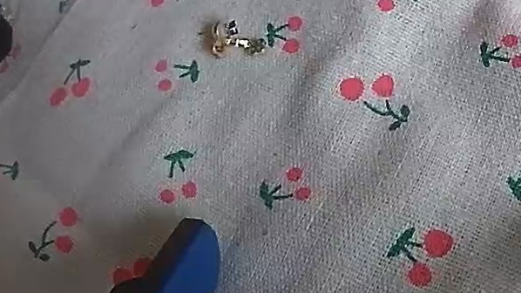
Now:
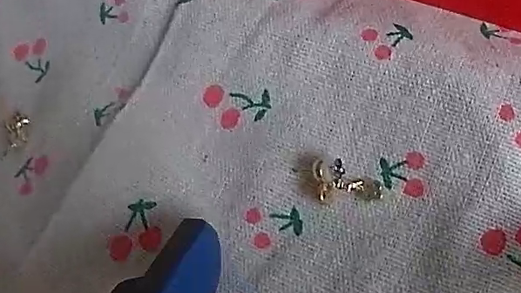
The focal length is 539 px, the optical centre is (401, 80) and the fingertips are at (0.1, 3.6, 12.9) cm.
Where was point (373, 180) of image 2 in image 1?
[259, 38]
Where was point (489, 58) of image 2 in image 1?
out of view
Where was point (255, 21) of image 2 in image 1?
out of view
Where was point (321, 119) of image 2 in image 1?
out of view
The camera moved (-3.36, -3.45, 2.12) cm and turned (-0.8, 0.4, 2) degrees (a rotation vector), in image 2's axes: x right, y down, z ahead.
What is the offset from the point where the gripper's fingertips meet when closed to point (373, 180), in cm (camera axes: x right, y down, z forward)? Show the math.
Match in image 1: (259, 38)
Lens distortion: small
Corrected for the turn = (259, 38) rotated by (0.8, -0.4, -2) degrees = (253, 35)
Parallax in y = 35 - 180 = -145 px
Pixels from centre = 35 - 80 = -45 px
Depth = (focal length * move down - pixels from centre * move ahead) / parallax = (539 * (-3.45) - (-45) * 2.12) / (-145) = (-1859.55 - (-95.4)) / (-145) = -1764.15 / (-145) = 12.2 cm
Right of the camera = (x - centre x) * depth / focal length = (373 - 401) * 12.2 / 539 = -0.6 cm
Down from the camera = (y - centre y) * depth / focal length = (180 - 80) * 12.2 / 539 = 2.3 cm
From the fingertips = (right, down, depth) - fingertips = (-0.6, 2.3, 12.2) - (0.1, 3.6, 12.9) = (-0.7, -1.3, -0.7) cm
Between the fingers? maybe
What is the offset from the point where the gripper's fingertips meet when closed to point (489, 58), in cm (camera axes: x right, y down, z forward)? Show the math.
Match in image 1: out of view, so can't triangulate
Estimated depth: about 13.1 cm
Right of the camera = (x - centre x) * depth / focal length = (489 - 401) * 13.1 / 539 = 2.1 cm
Down from the camera = (y - centre y) * depth / focal length = (58 - 80) * 13.1 / 539 = -0.5 cm
From the fingertips = (right, down, depth) - fingertips = (2.1, -0.5, 13.1) - (0.1, 3.6, 12.9) = (2.0, -4.1, 0.2) cm
Between the fingers? no
